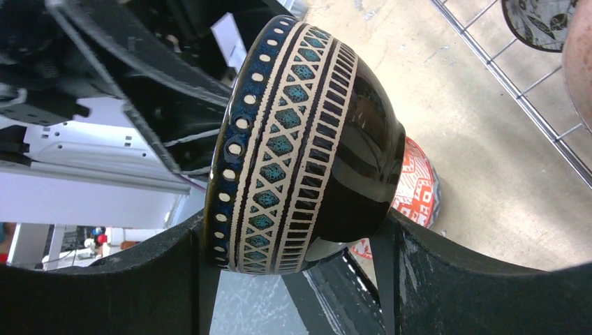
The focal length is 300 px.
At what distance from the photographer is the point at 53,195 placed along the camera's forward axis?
2.486 ft

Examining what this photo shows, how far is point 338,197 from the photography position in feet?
0.307

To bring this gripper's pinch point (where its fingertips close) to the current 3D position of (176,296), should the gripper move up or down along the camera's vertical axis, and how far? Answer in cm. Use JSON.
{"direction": "down", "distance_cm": 1.9}

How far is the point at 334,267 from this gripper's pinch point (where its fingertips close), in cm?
24.9

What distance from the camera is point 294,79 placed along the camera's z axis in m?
0.084

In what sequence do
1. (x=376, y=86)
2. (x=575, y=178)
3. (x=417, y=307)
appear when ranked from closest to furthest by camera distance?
(x=417, y=307) → (x=376, y=86) → (x=575, y=178)

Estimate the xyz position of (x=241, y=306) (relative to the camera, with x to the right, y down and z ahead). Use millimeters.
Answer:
(-104, 232, 524)

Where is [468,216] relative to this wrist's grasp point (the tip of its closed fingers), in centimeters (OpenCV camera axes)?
(14.7, 2.3, 11.3)

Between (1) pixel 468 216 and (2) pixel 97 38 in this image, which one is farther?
(1) pixel 468 216

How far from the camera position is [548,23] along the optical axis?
185 mm

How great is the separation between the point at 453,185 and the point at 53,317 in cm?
29.1

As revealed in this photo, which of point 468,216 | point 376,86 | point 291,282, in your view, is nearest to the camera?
point 376,86

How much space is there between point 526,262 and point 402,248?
0.193 m

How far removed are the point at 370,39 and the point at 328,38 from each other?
0.332m

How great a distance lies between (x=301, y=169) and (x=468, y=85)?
262 mm

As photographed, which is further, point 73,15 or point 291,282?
point 291,282

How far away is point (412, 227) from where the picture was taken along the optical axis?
0.335ft

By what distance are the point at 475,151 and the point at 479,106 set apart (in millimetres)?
41

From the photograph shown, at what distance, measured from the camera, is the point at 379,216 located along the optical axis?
10.7 centimetres

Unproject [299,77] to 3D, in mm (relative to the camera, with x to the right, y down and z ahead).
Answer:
(-1, -27, 85)

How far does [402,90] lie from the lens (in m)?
0.340

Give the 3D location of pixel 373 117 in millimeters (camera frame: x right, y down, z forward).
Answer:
(23, -17, 96)

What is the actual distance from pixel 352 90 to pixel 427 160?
0.175 meters

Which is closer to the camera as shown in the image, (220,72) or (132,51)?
(132,51)

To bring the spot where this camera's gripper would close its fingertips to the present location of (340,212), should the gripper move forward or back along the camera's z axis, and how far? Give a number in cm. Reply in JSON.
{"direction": "back", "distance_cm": 5.3}

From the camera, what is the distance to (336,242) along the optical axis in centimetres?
10.5

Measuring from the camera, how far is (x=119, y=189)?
837 mm
